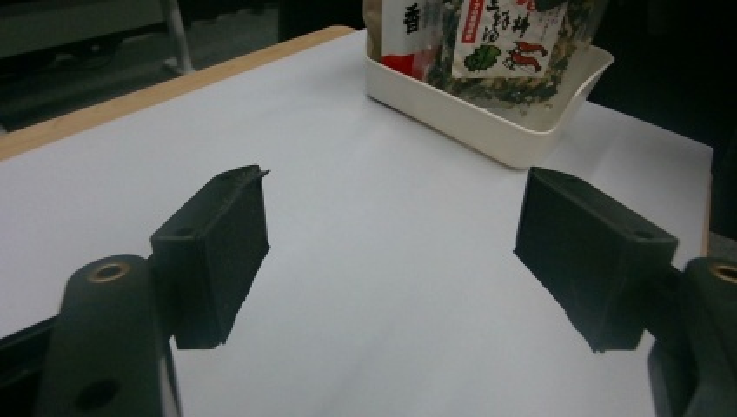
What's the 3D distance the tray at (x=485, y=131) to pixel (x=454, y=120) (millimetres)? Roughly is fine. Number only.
34
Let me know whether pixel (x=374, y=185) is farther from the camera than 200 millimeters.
yes
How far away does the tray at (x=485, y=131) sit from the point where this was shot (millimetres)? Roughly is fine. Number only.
369
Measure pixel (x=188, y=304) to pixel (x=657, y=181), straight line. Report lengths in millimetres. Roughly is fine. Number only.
464
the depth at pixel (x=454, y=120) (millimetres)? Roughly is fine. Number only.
385
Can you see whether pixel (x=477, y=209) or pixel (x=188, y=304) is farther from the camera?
pixel (x=477, y=209)
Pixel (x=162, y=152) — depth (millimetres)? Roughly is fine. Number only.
344
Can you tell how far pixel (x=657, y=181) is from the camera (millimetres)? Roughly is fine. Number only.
390
